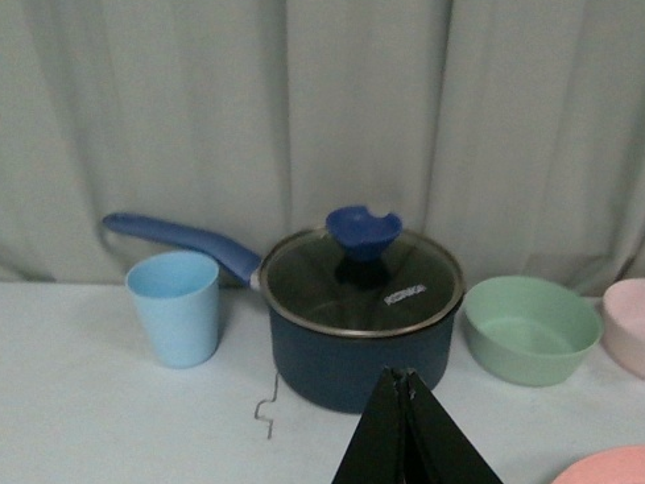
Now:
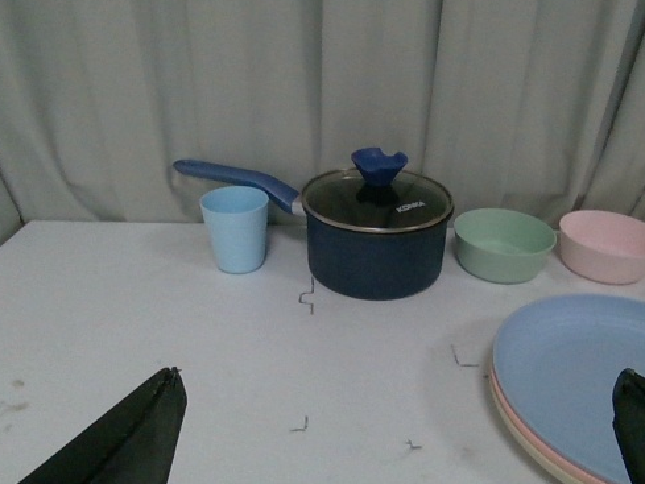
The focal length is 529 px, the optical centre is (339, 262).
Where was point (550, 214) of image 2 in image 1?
[589, 279]
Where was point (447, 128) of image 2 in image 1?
[458, 177]
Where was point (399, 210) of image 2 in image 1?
[388, 301]
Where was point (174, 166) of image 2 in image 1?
[105, 223]
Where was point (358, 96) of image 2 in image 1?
[338, 136]
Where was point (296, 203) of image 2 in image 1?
[255, 277]
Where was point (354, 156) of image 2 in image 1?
[330, 220]
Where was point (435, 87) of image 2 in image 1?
[442, 125]
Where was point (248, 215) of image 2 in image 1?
[191, 299]
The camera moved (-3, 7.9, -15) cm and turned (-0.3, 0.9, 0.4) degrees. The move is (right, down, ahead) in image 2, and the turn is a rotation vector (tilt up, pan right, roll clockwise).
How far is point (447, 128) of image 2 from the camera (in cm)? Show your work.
Same point in image 1: (458, 177)
Lens distortion: small
Corrected for the turn = (458, 177) rotated by (0.3, -0.9, -0.4) degrees = (449, 174)
Disparity in y = 174 - 128 = 46 px
Pixels from centre = 174 - 262 = -88 px
Depth = (focal length * move down - pixels from centre * move ahead) / disparity = (529 * 7.9 - (-88) * (-15)) / 46 = (4179.1 - 1320) / 46 = 2859.1 / 46 = 62.2 cm
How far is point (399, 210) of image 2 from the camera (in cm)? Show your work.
Same point in image 1: (388, 301)
Lens distortion: small
Corrected for the turn = (388, 301) rotated by (0.3, -0.9, -0.4) degrees = (380, 298)
Disparity in y = 298 - 210 = 88 px
Pixels from centre = 298 - 262 = 36 px
Depth = (focal length * move down - pixels from centre * move ahead) / disparity = (529 * 7.9 - 36 * (-15)) / 88 = (4179.1 - (-540)) / 88 = 4719.1 / 88 = 53.6 cm
